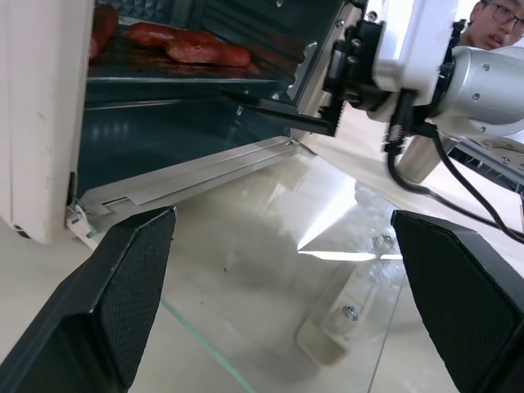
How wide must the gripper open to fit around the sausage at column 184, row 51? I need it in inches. 0.8 inches.
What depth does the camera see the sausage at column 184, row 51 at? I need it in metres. 0.286 metres.
